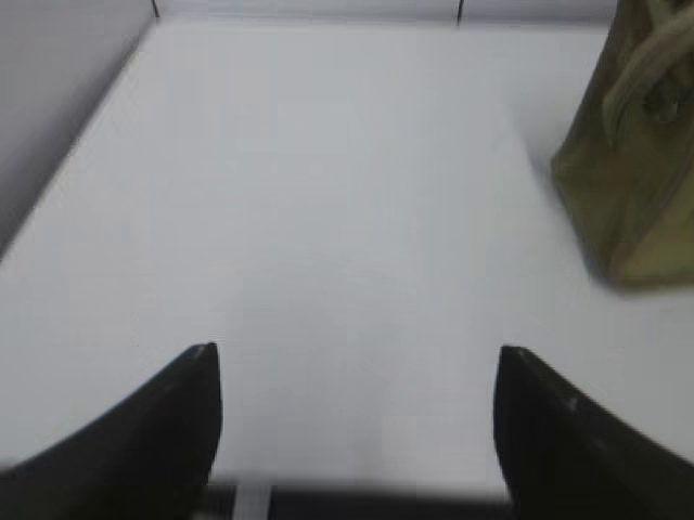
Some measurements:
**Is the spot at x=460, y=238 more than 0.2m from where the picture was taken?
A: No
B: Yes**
B

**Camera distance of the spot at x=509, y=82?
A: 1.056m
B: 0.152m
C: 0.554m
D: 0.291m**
C

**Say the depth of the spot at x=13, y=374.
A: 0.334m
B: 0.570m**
A

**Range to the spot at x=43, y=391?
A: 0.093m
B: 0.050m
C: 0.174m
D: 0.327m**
D

